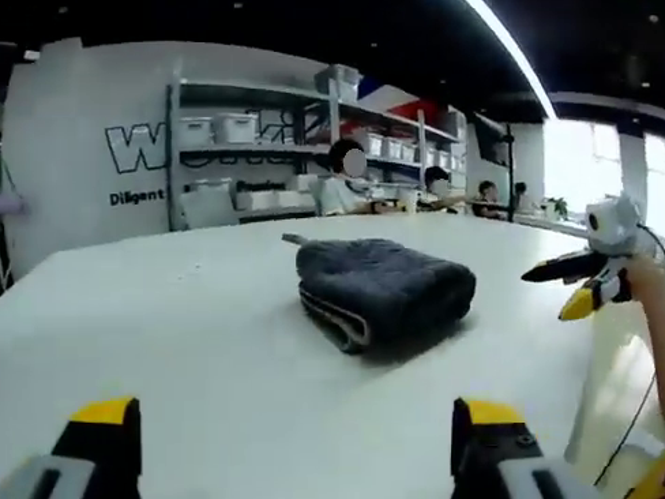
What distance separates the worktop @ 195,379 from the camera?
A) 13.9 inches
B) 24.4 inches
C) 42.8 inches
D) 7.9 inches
D)
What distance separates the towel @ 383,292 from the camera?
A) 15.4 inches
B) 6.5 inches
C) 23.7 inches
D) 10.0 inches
D)
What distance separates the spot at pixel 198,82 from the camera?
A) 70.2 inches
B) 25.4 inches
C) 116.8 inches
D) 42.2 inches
A)
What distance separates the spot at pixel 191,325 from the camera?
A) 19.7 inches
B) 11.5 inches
B)
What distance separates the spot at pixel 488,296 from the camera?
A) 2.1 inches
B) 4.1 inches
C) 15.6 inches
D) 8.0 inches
C)
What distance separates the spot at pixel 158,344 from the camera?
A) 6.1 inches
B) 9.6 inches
B)
